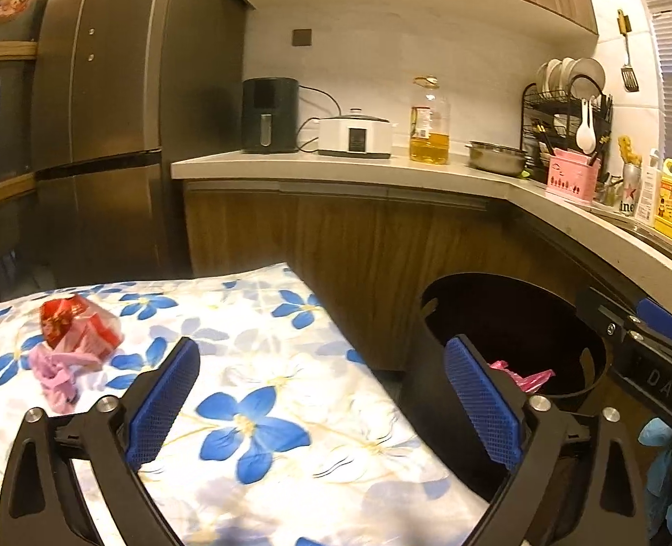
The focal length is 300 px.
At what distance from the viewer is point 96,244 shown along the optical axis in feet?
2.535

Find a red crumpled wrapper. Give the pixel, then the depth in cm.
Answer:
(76, 325), 22.2 cm

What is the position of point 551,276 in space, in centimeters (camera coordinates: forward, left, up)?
(53.5, -47.1, -1.3)

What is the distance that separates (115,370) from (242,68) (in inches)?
53.73

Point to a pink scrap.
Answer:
(59, 371)

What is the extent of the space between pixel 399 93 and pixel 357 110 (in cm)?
28.6

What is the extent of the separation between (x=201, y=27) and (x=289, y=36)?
19.00 inches

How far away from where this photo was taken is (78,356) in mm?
217

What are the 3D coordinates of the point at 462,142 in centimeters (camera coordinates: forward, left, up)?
(118.0, -57.5, 57.7)

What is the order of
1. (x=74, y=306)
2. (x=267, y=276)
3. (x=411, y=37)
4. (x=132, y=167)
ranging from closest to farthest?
(x=74, y=306) < (x=267, y=276) < (x=132, y=167) < (x=411, y=37)

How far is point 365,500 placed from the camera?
17.2 cm

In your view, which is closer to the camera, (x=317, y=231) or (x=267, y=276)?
(x=267, y=276)

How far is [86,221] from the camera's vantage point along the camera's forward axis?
2.425 feet

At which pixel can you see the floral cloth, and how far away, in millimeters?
[276,378], 289 millimeters

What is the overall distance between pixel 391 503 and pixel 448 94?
4.627 feet

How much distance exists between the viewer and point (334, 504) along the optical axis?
16.6 centimetres

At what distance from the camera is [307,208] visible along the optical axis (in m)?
0.815

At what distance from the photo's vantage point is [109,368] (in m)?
0.244

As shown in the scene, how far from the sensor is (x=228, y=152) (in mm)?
1135

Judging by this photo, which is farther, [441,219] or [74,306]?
[441,219]
